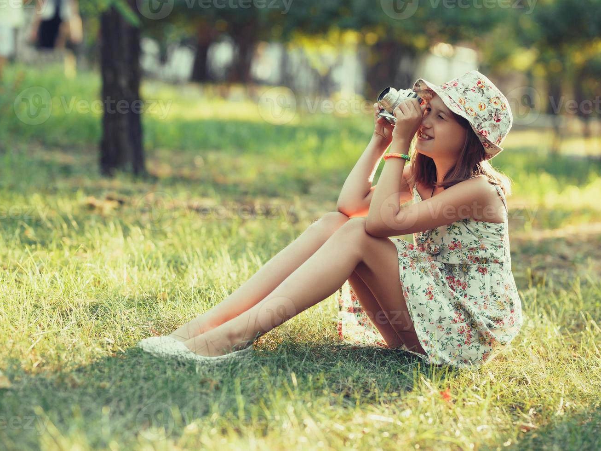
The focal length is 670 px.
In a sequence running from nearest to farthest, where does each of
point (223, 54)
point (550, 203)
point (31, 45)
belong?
point (550, 203) < point (31, 45) < point (223, 54)

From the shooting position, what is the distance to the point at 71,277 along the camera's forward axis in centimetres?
293

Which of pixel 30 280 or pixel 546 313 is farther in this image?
pixel 546 313

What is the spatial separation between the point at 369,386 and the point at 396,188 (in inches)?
28.3

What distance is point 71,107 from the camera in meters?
8.26

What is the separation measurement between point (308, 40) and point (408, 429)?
42.6 feet

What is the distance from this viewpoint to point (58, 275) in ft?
9.61

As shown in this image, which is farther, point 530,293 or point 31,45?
point 31,45

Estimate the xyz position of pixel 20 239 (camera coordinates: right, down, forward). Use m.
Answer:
(-1.54, 0.08, 3.71)

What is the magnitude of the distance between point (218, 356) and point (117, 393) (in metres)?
0.37

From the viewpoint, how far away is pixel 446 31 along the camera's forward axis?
13783mm

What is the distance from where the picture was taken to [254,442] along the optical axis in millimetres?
1859

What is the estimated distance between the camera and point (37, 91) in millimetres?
8245

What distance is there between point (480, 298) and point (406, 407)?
0.52 meters

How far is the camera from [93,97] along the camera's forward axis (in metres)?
8.82

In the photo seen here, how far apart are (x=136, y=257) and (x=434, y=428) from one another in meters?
1.82

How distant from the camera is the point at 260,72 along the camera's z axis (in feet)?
99.9

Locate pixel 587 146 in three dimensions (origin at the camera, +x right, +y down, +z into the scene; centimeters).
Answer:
(475, -131, 1103)

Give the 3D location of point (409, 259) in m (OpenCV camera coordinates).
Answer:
(0.40, 0.12, 2.45)

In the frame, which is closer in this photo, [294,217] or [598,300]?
[598,300]

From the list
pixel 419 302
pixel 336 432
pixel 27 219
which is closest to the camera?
pixel 336 432

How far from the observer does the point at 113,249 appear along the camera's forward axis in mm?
3572

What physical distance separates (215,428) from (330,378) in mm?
579
